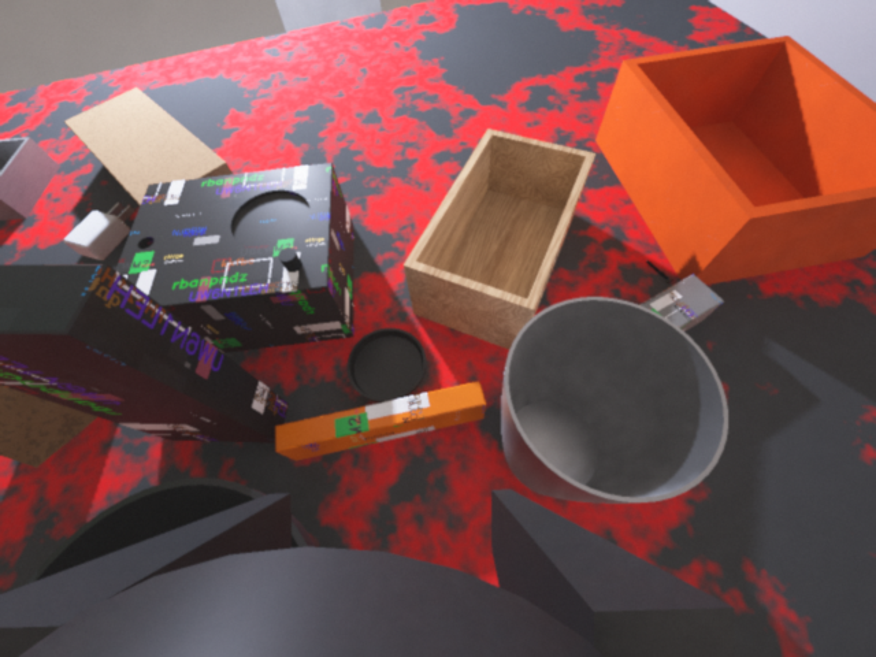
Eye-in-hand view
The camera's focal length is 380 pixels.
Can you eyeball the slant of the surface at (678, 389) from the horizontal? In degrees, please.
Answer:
86°.
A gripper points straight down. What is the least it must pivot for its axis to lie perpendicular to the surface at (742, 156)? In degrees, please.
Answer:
0°.
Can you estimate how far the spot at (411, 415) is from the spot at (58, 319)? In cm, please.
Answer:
15.6 cm.
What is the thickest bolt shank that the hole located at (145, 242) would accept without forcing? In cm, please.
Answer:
1.1 cm.
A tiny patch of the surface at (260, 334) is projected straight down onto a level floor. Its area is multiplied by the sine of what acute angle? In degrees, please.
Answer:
0°.
